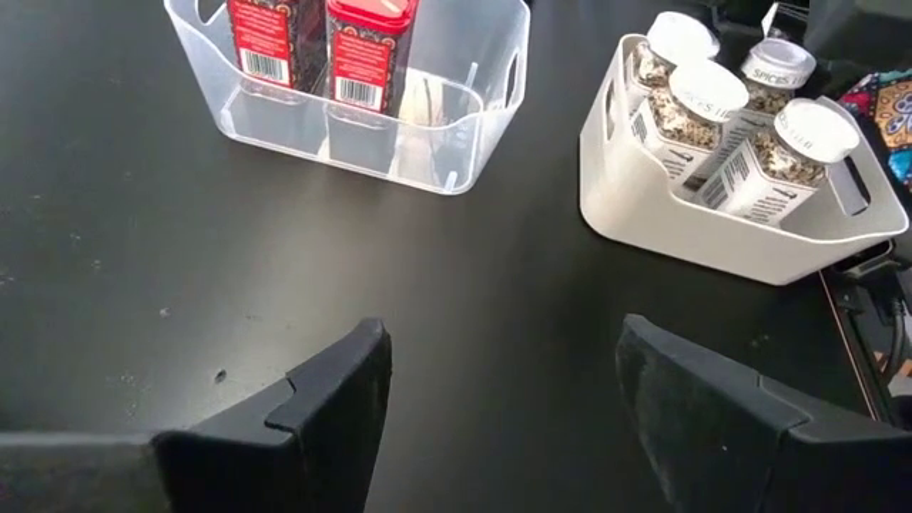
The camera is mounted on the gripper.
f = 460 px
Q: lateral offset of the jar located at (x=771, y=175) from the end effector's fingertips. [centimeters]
Centering the tool tip on the jar located at (x=771, y=175) calls for a sideways translation of 19.1 centimeters right.
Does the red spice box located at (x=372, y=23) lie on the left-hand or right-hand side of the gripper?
In the photo, the red spice box located at (x=372, y=23) is found to the left of the gripper.
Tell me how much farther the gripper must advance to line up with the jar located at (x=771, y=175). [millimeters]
In the gripper's forward direction, the gap from the tips to the jar located at (x=771, y=175) measures 202 millimeters.
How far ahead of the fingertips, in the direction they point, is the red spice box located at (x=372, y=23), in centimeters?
Only counting the approach direction, the red spice box located at (x=372, y=23) is forward of the fingertip plane by 19.8 centimeters.
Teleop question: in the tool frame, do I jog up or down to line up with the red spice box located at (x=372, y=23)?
To aim directly at the red spice box located at (x=372, y=23), the end effector must shift, in its own frame, up.
